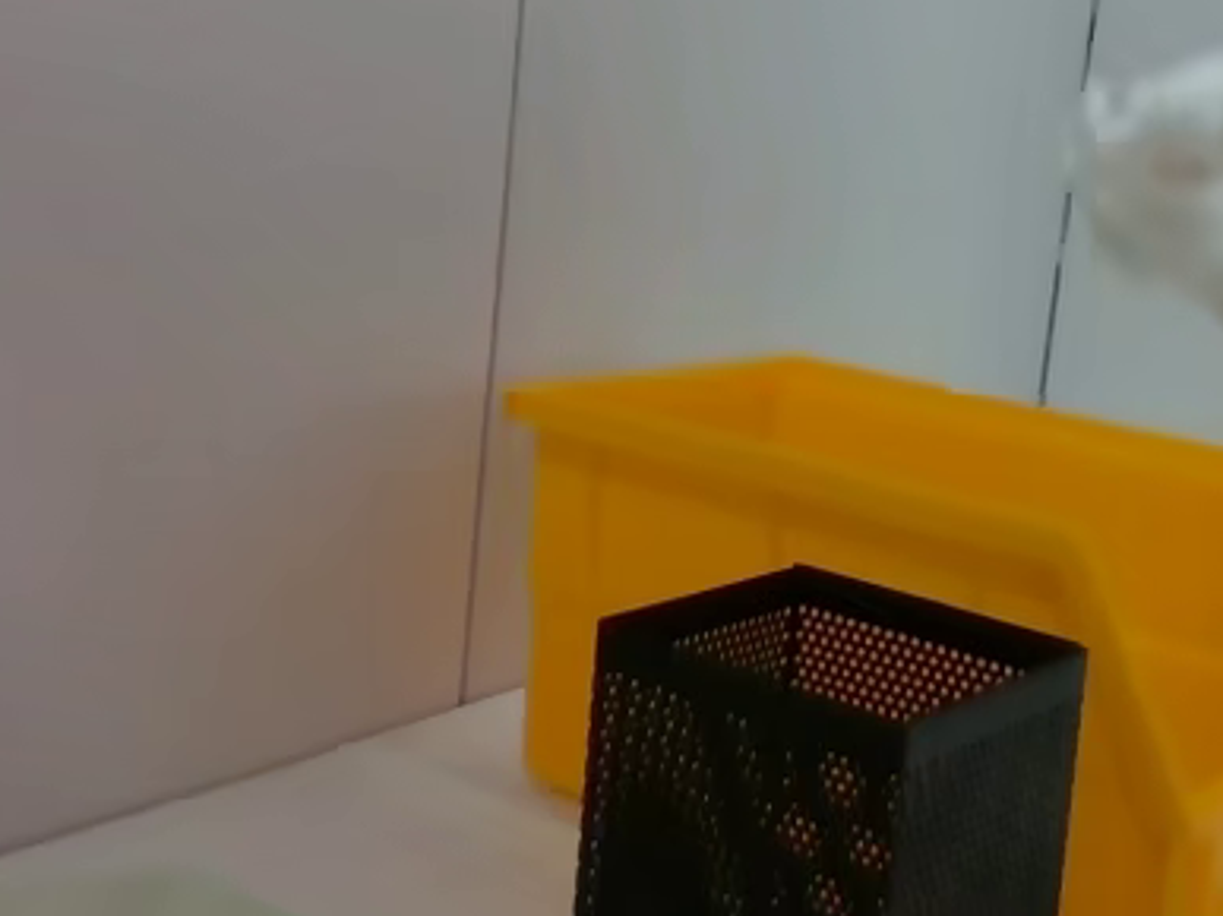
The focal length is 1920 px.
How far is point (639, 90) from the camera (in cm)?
63.6
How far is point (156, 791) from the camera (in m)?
0.516
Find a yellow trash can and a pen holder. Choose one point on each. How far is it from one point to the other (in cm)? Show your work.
Yellow trash can: pixel (1180, 557), depth ≈ 55.1 cm
Pen holder: pixel (823, 819), depth ≈ 33.7 cm
Offset across the image ≈ 11.6 cm
Depth offset = 55.1 - 33.7 = 21.4 cm
Distance = sqrt(offset across the image^2 + depth offset^2) = sqrt(11.6^2 + 21.4^2) = 24.3 cm
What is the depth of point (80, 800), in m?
0.496
